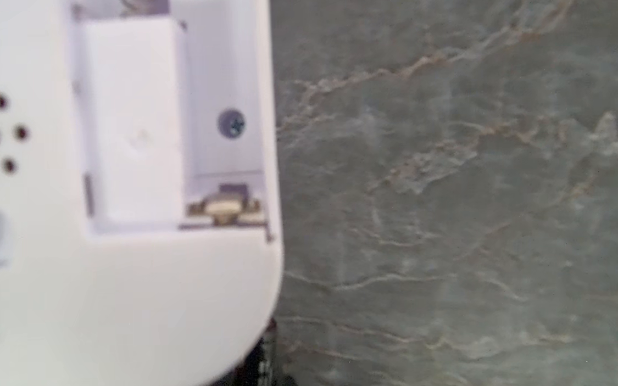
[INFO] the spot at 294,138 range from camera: 9.0 centimetres.
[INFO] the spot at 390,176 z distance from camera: 9.4 centimetres.
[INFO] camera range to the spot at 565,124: 9.8 centimetres.
